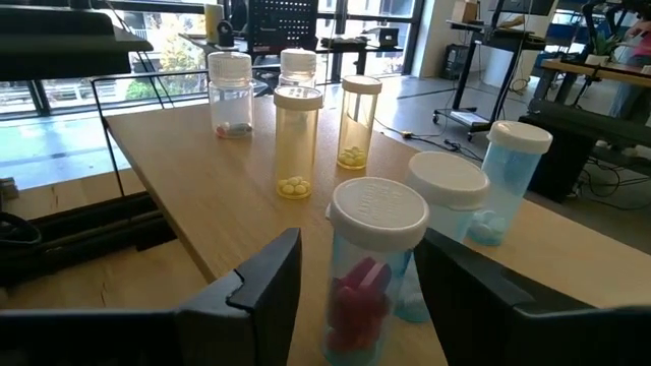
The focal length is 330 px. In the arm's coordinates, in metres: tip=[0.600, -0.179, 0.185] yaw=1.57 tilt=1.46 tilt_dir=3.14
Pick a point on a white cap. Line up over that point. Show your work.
White cap: pixel (446, 178)
Going straight down, the gripper lands at: (363, 238)
Error right in the image ≈ 0.023 m
Error up in the image ≈ 0.003 m
Image right, in the arm's axes = (cos(yaw), sin(yaw)) = (cos(1.57), sin(1.57)) = (0.001, 1.000)
Image up, in the arm's axes = (-sin(yaw), cos(yaw)) = (-1.000, 0.001)
Move = error right · image right + error up · image up = 0.023 · (0.001, 1.000) + 0.003 · (-1.000, 0.001) = (-0.003, 0.023) m
Target = tip + move = (0.600, -0.179) + (-0.003, 0.023) = (0.597, -0.156) m
Distance to move = √((-0.003)² + 0.023²) = 0.023 m
Lined up before moving (within 0.02 m)? 0.023 ≥ 0.02, so no
